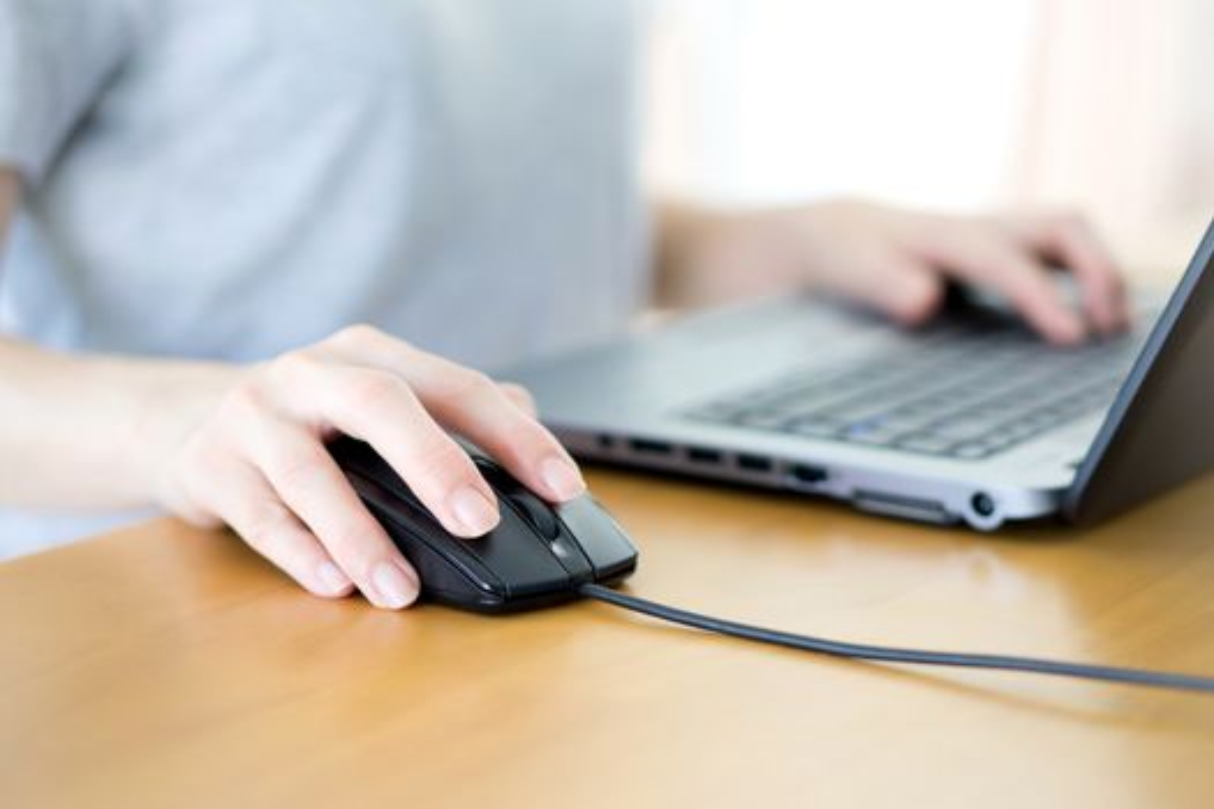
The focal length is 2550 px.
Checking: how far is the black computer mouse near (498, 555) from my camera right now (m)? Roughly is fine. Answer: 0.77
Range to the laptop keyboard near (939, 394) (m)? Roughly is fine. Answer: 0.97
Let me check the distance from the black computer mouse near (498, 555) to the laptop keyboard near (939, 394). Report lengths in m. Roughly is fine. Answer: 0.26
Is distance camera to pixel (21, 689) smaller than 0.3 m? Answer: no
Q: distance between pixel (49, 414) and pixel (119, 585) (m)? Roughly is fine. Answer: 0.13
